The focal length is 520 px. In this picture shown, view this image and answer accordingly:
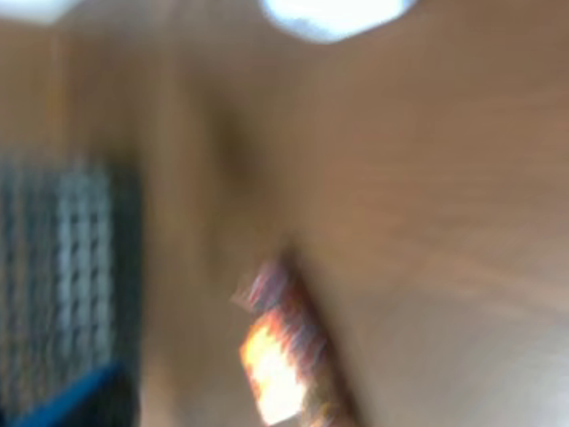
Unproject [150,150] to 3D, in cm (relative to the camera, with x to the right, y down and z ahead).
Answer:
(-16.4, -7.9, 66.7)

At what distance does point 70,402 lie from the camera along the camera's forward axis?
80 mm

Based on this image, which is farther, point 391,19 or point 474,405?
point 391,19

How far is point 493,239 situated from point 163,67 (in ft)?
1.511

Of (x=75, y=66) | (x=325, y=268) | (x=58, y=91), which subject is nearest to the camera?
(x=325, y=268)

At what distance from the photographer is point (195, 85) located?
0.563 meters

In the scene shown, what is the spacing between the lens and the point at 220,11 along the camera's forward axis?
509 millimetres

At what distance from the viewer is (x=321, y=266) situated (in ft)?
1.372

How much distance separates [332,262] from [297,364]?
0.083 m

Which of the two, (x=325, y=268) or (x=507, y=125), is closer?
(x=507, y=125)

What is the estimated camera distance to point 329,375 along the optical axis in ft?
1.313

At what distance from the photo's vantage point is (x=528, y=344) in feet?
0.907

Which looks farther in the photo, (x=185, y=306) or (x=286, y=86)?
(x=185, y=306)

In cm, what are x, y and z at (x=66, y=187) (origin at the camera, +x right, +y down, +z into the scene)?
(-24.6, -3.0, 62.1)

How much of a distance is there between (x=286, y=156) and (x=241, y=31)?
134 millimetres

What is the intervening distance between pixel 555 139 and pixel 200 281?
16.57 inches

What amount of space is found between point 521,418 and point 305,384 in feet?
0.546

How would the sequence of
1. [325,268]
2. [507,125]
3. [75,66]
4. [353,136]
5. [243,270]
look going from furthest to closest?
[75,66]
[243,270]
[325,268]
[353,136]
[507,125]

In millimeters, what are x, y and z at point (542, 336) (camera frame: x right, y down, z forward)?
(141, 68, 269)

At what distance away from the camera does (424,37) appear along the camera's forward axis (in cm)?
31.7

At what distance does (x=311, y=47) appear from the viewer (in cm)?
40.5

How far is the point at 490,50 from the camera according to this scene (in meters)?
0.280

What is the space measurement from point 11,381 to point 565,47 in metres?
0.631
